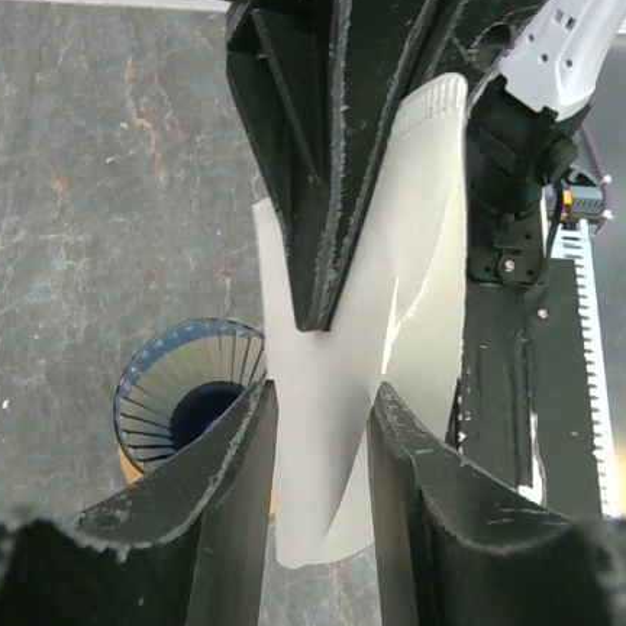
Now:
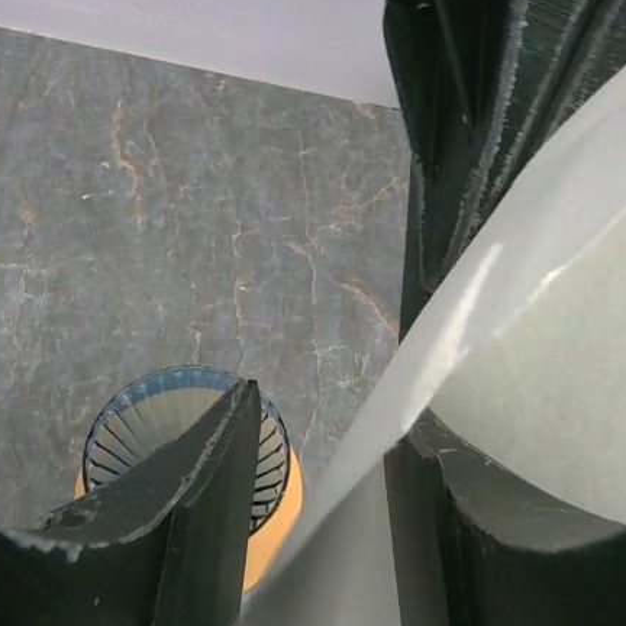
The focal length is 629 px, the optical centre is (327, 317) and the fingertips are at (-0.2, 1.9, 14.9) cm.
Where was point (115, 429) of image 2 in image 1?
[143, 385]
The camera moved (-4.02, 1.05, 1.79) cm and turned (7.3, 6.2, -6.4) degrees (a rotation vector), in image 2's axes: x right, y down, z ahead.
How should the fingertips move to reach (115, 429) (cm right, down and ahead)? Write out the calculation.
Same point in image 1: (143, 385)
Lens distortion: small
Without the rotation = (143, 385) rotated by (-7.3, -6.2, 6.4) degrees = (50, 446)
Parallax in x = 50 - 115 = -65 px
Pixels from centre = 50 - 327 = -277 px
Depth = (focal length * move right - pixels from centre * move ahead) / parallax = (629 * (-4.02) - (-277) * 1.79) / (-65) = (-2528.58 - (-495.83)) / (-65) = -2032.75 / (-65) = 31.3 cm
Right of the camera = (x - centre x) * depth / focal length = (115 - 327) * 31.3 / 629 = -10.5 cm
Down from the camera = (y - centre y) * depth / focal length = (429 - 317) * 31.3 / 629 = 5.6 cm
Offset = (right, down, depth) - fingertips = (-10.5, 5.6, 31.3) - (-0.2, 1.9, 14.9) = (-10.3, 3.7, 16.4) cm
Between the fingers? no
